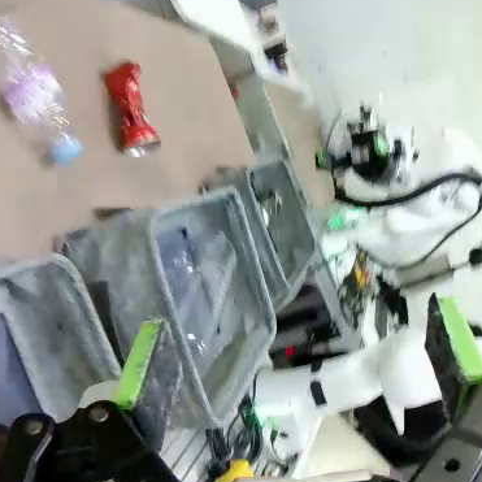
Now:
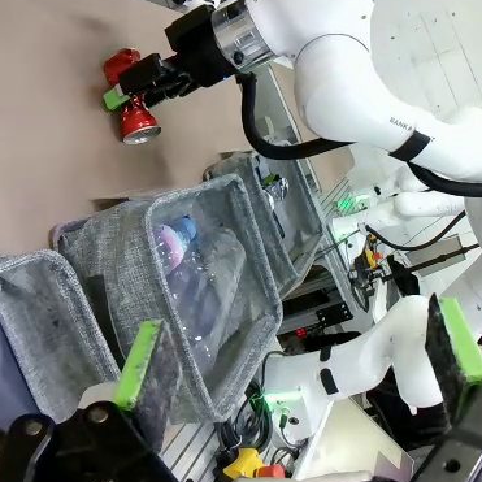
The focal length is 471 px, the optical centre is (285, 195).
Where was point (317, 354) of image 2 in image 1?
[308, 367]
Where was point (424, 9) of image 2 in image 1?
[416, 29]
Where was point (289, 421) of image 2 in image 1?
[279, 436]
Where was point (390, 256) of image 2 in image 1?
[378, 276]
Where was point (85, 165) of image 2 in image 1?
[87, 175]
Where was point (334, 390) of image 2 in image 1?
[324, 402]
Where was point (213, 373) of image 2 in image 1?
[209, 383]
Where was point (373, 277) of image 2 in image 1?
[362, 296]
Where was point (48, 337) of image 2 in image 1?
[53, 340]
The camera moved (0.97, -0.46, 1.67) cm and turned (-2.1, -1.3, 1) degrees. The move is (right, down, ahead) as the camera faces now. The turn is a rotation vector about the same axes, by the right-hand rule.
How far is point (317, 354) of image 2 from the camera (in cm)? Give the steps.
In image 1: (308, 367)
Lens distortion: too large to triangulate
Depth: about 94.3 cm
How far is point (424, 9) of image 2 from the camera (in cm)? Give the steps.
In image 1: (416, 29)
Lens distortion: too large to triangulate
Depth: about 320.7 cm
